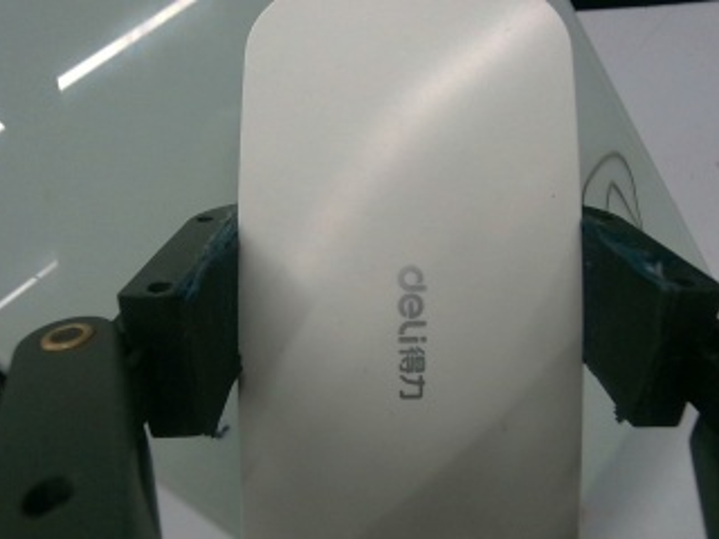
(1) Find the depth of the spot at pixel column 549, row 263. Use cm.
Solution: 8.9
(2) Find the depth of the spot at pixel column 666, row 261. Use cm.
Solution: 7.5
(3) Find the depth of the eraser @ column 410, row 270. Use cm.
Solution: 8.9
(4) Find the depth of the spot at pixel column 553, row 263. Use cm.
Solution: 8.9
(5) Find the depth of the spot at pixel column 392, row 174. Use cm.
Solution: 8.9
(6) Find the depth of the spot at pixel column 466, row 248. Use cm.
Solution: 8.9
